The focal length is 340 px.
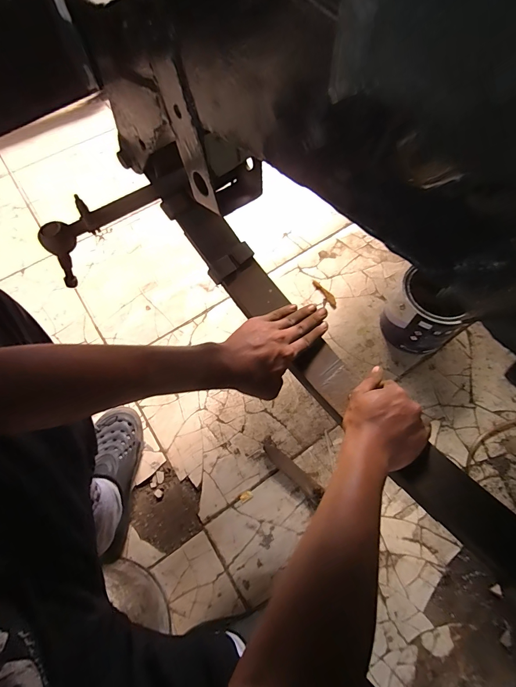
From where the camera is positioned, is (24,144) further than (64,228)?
Yes

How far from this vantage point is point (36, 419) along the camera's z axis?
1.034 ft

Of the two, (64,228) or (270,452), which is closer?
(64,228)

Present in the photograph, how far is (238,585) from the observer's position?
582mm

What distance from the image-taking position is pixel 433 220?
179 mm

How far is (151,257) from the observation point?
2.964ft

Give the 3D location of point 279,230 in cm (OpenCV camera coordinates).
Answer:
(5.9, -30.9, 91.5)

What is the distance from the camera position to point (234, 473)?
2.195 feet

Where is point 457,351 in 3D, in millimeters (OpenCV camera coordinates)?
(447, 18, 753)

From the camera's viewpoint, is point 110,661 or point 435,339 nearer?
point 110,661

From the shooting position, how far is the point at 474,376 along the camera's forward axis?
72.6 cm

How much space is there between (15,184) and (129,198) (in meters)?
0.870

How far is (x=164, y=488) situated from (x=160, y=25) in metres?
0.681

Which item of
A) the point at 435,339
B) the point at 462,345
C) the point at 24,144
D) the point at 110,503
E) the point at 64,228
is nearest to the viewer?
the point at 64,228

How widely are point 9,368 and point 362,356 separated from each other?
2.134ft

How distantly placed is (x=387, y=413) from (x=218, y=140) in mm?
355

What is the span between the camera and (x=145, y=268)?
88.5cm

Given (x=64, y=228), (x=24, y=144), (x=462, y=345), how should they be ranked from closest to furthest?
1. (x=64, y=228)
2. (x=462, y=345)
3. (x=24, y=144)

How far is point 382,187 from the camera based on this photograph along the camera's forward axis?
0.621ft

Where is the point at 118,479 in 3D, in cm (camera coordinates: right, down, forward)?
(-25.0, 24.4, 60.0)

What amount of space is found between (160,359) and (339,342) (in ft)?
1.660

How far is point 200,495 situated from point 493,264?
638 mm

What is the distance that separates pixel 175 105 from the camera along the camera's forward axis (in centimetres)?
28.8
